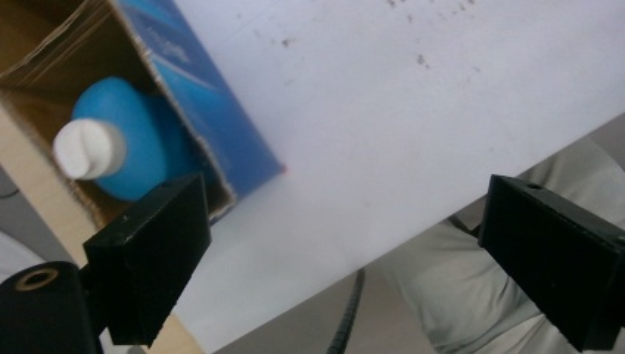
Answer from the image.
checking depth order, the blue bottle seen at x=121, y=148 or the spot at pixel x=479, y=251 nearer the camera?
the blue bottle seen at x=121, y=148
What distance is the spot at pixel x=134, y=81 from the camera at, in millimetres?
302 mm
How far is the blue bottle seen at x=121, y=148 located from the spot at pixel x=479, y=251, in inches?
20.9 in
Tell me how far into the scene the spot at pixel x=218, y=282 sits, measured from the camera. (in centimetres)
38.7 cm
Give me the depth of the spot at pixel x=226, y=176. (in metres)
0.204 m
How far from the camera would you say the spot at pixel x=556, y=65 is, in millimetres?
329 mm
